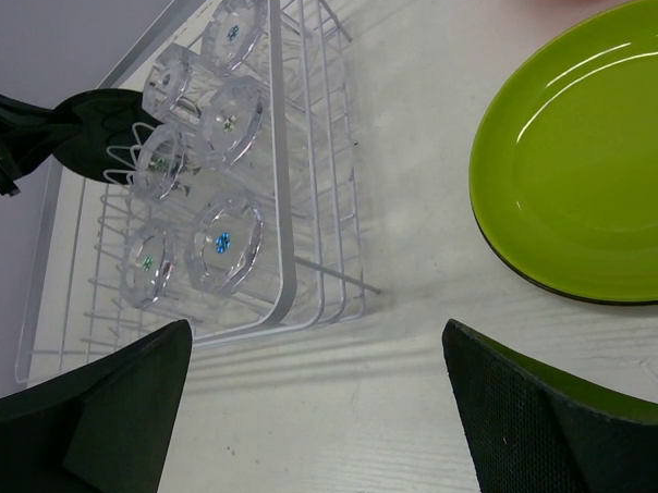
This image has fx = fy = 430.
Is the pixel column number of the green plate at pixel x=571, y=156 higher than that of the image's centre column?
yes
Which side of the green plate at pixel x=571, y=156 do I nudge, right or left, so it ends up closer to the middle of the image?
right
